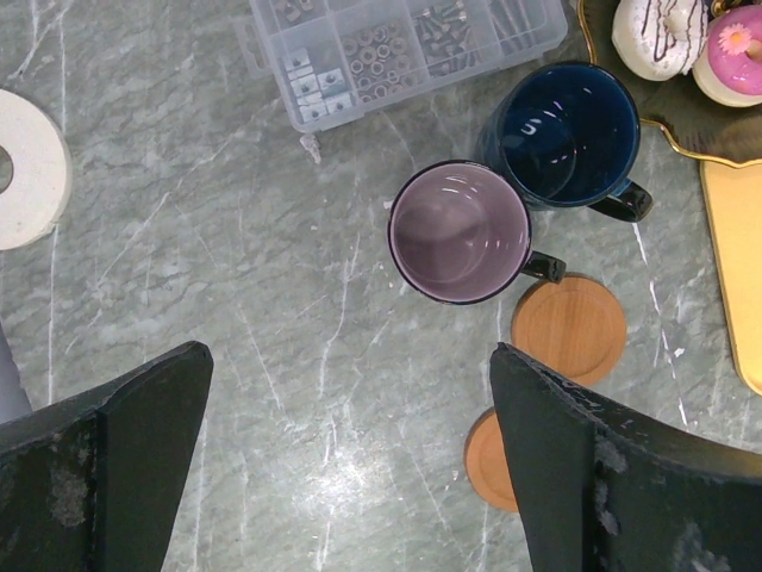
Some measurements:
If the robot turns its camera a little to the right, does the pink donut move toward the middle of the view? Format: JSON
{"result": "yes"}
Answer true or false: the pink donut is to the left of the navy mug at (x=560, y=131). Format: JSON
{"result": "false"}
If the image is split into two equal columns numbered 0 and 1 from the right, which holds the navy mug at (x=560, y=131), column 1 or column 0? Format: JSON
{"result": "column 0"}
